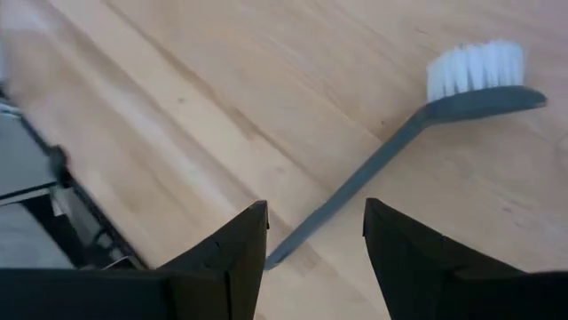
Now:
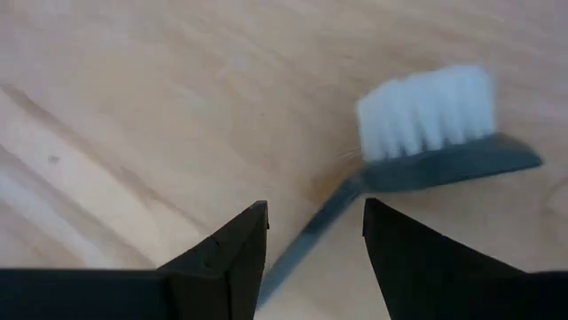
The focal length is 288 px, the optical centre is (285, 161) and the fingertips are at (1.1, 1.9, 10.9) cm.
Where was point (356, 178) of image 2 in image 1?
[420, 114]
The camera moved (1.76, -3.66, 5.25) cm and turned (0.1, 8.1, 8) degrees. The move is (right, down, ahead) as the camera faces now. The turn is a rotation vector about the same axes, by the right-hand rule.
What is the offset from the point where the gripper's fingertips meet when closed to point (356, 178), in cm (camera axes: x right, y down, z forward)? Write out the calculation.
Same point in image 1: (420, 114)
Lens distortion: small
With the camera's turn undone = (420, 114) rotated by (-0.1, -8.1, -8) degrees = (366, 102)
Parallax in y = 102 - 178 = -76 px
Pixels from centre = 102 - 161 = -59 px
Depth = (focal length · move down - pixels from centre · move ahead) / parallax = (288 · (-3.66) - (-59) · 5.25) / (-76) = (-1054.08 - (-309.75)) / (-76) = -744.33 / (-76) = 9.8 cm
Right of the camera = (x - centre x) · depth / focal length = (356 - 285) · 9.8 / 288 = 2.4 cm
Down from the camera = (y - centre y) · depth / focal length = (178 - 161) · 9.8 / 288 = 0.6 cm
Offset = (right, down, depth) - fingertips = (2.4, 0.6, 9.8) - (1.1, 1.9, 10.9) = (1.3, -1.3, -1.1) cm
Between the fingers? maybe
